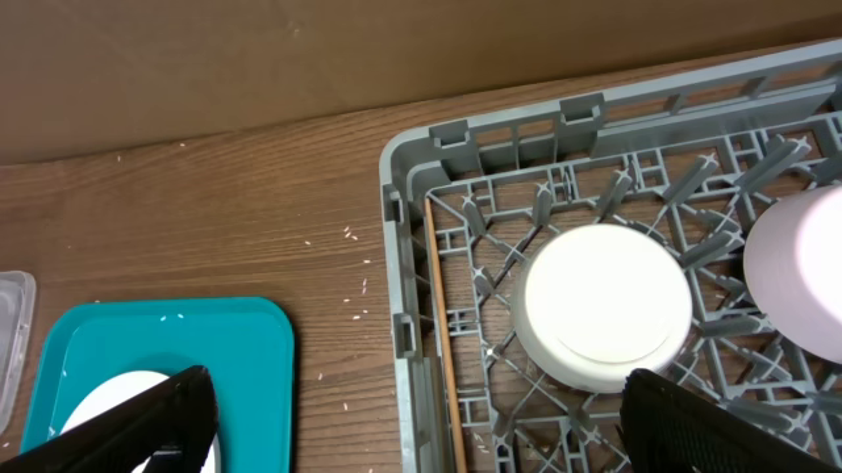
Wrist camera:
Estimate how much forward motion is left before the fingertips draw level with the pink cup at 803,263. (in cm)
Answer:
14.7
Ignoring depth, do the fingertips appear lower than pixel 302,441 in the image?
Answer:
no
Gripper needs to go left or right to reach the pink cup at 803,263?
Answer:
right
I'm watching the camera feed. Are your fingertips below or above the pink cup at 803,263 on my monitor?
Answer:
below
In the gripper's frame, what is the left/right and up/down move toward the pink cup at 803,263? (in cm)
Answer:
22.4 right and 4.7 down
